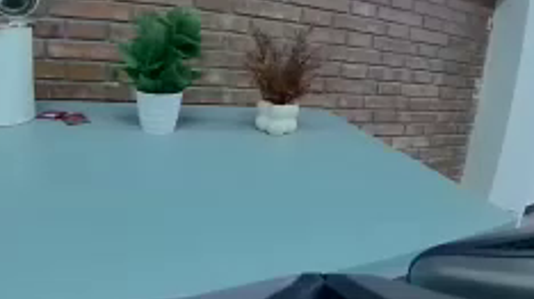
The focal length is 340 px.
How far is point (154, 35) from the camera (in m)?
0.654
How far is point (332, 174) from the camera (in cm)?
65.7
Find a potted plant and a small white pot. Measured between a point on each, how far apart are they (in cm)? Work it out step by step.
Potted plant: pixel (156, 58), depth ≈ 66.2 cm
Small white pot: pixel (156, 110), depth ≈ 69.9 cm
Difference across the image ≈ 10.8 cm
Depth difference = 69.9 - 66.2 = 3.7 cm
Distance = √(difference across the image² + depth difference²) = √(10.8² + 3.7²) = 11.4 cm
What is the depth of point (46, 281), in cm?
27.4
